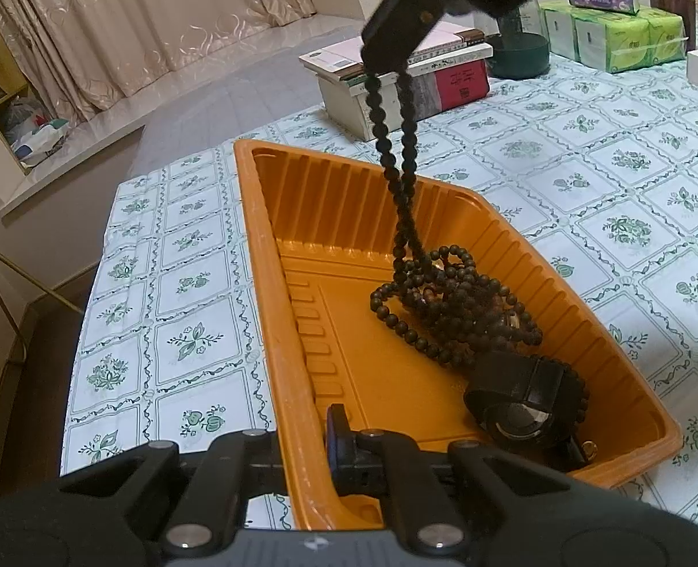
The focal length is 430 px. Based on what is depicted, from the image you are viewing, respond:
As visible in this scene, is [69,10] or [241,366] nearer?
[241,366]

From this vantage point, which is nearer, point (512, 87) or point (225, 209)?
point (225, 209)

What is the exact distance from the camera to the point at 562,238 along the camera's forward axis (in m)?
0.344

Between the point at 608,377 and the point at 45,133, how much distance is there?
78.18 inches

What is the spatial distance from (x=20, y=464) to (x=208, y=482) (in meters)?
1.415

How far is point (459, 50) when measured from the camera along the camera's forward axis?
53.2 centimetres

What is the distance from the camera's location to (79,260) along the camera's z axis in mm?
1439

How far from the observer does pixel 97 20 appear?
1461 mm

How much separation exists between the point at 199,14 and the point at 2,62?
3.449ft

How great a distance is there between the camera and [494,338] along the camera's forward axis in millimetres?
241

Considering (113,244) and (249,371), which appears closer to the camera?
(249,371)

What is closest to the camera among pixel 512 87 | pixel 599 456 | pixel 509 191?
pixel 599 456

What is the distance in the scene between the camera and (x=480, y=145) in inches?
19.05

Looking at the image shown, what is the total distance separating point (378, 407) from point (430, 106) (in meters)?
0.494

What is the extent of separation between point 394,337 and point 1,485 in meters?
1.409

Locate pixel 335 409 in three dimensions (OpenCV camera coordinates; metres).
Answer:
(-0.004, 0.038, 0.127)

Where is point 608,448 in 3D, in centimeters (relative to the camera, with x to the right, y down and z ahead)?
(14.2, 8.6, 18.8)

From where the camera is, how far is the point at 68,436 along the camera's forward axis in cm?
31.0

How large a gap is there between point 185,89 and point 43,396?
3.789ft

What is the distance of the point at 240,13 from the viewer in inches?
67.97

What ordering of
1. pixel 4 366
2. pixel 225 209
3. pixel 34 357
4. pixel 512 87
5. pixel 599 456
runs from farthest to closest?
pixel 34 357 > pixel 4 366 > pixel 512 87 > pixel 225 209 > pixel 599 456

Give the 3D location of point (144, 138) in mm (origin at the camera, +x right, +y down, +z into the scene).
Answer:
(-477, -351, 892)

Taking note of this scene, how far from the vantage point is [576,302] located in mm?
233
